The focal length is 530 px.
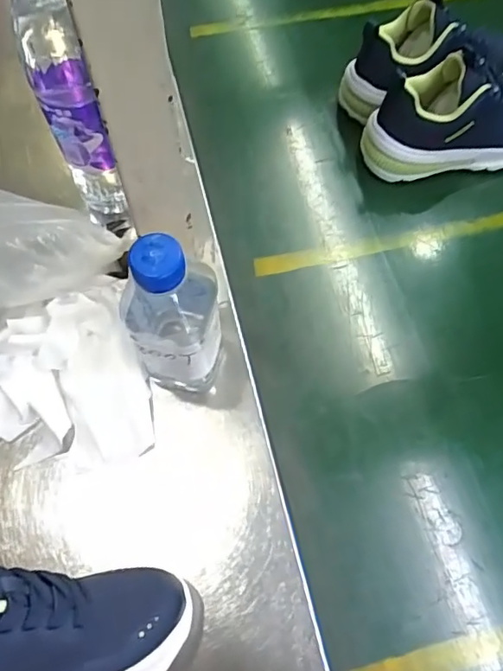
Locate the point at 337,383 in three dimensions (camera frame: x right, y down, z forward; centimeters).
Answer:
(7.5, 4.2, 46.8)

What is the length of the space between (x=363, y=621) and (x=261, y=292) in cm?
28.6

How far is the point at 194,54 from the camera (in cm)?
65.5

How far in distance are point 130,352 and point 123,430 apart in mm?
62

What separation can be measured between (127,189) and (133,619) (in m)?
0.263

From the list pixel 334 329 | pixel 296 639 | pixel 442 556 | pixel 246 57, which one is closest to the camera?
pixel 296 639

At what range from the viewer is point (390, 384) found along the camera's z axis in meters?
0.467

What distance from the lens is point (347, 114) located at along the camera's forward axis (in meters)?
0.594

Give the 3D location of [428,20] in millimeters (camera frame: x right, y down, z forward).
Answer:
(176, -314, 530)

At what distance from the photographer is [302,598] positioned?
1.228 ft

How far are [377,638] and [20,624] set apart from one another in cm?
25.3

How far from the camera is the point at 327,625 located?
0.394 m

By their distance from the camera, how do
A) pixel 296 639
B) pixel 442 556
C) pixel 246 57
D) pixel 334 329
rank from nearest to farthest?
pixel 296 639
pixel 442 556
pixel 334 329
pixel 246 57

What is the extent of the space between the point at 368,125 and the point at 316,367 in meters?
0.258

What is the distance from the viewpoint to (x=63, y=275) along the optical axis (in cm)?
42.3

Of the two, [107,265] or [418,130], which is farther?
[418,130]

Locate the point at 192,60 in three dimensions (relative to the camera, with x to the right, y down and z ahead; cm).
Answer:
(-7.3, -34.1, 66.1)

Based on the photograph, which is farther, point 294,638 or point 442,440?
point 442,440

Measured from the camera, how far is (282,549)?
0.390 m

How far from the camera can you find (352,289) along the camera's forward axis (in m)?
0.508

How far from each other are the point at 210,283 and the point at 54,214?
0.481 feet

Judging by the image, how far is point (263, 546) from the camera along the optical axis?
393 mm

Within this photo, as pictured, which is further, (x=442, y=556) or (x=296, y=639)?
(x=442, y=556)
